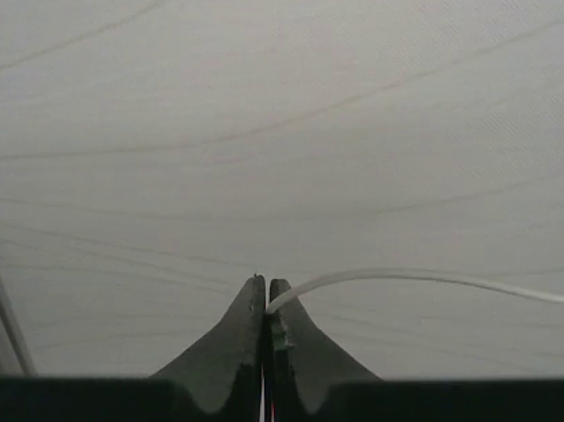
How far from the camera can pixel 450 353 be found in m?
0.488

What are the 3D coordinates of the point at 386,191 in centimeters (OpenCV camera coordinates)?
(7.9, -1.5, 40.9)

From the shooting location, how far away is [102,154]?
400mm

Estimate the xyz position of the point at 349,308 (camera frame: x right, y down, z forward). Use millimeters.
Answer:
(59, 85, 465)

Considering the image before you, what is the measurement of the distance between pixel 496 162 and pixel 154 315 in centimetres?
31.2

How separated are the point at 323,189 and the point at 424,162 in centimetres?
7.7

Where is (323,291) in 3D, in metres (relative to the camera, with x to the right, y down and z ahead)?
(0.035, 0.070, 0.458)

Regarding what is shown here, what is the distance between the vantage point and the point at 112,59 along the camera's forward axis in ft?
1.195

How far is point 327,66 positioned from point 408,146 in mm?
84

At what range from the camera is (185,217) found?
1.394 ft

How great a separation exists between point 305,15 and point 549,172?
0.212m

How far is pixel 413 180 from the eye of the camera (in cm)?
40.3

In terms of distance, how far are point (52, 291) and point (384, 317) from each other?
0.296 m

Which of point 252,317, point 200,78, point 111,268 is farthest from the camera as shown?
point 111,268

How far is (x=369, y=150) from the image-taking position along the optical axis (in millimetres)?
392

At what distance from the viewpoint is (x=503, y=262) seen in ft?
1.435

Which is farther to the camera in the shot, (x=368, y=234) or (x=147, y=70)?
(x=368, y=234)

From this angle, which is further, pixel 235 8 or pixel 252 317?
pixel 235 8

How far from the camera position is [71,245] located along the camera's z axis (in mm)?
442

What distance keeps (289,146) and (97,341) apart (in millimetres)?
267

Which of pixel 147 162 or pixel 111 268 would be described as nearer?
pixel 147 162

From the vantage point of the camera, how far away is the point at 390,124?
0.382m

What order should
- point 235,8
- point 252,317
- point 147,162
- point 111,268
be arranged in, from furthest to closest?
1. point 111,268
2. point 147,162
3. point 235,8
4. point 252,317
